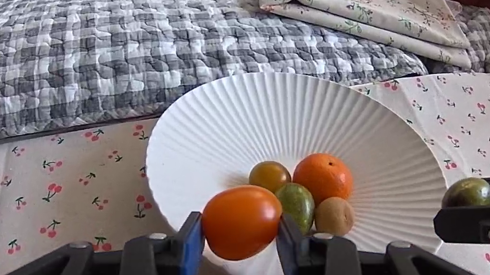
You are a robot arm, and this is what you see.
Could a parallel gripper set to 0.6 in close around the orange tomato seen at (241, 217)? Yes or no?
No.
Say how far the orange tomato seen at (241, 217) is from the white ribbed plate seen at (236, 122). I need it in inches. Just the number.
6.0
